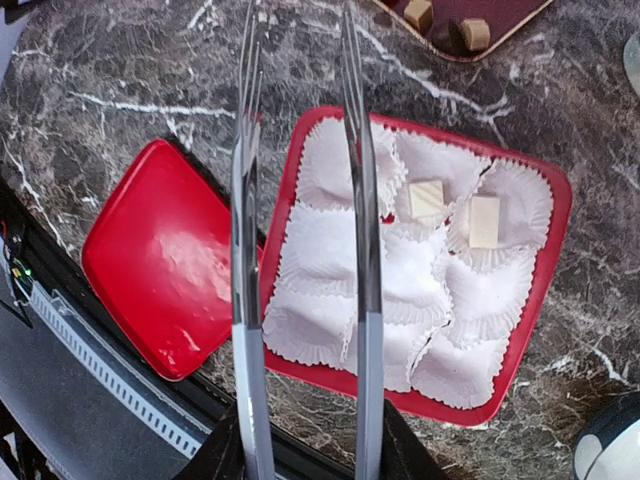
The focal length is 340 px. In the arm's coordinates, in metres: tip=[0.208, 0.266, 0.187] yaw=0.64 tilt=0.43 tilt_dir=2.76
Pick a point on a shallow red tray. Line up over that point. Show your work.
Shallow red tray: pixel (156, 254)
Going straight down, the gripper lands at: (311, 414)
Offset right in the picture ~ -0.199 m
Offset up in the picture ~ 0.022 m
Picture right, in the arm's axes = (cos(yaw), sin(yaw)) = (cos(0.64), sin(0.64)) = (0.802, 0.597)
Picture up, in the arm's axes = (-sin(yaw), cos(yaw)) = (-0.597, 0.802)
Move = offset right * picture right + offset up * picture up = -0.199 * (0.802, 0.597) + 0.022 * (-0.597, 0.802) = (-0.173, -0.101) m
Target = tip + move = (0.208, 0.266) + (-0.173, -0.101) = (0.035, 0.165) m
Length of the move = sqrt((-0.173)**2 + (-0.101)**2) = 0.200 m
Already lined up (within 0.02 m)? 0.200 >= 0.02, so no
